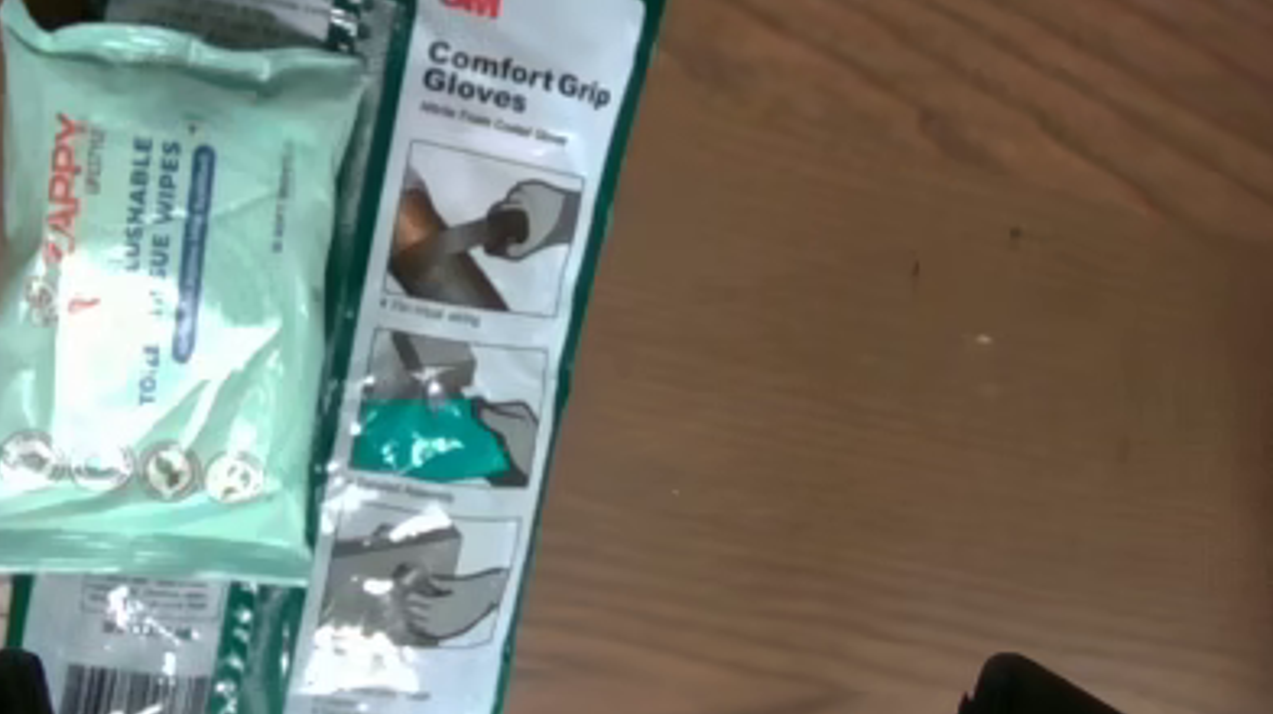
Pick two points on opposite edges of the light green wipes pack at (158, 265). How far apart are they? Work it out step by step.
Actual size ~ 12.4 cm
Opposite edges: (122, 570), (185, 38)
Size in the image = sqrt((185 - 122)**2 + (570 - 38)**2) = 536 px
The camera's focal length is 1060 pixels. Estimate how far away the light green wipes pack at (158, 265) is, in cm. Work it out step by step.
Depth = focal length * actual size / size in the image = 1060 * 12.4 / 536 = 24.5 cm
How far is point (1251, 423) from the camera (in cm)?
38.4
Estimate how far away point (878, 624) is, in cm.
35.6
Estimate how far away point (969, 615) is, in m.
0.366
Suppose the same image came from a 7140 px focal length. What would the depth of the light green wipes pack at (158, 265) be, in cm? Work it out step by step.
Depth = focal length * actual size / size in the image = 7140 * 12.4 / 536 = 165.2 cm
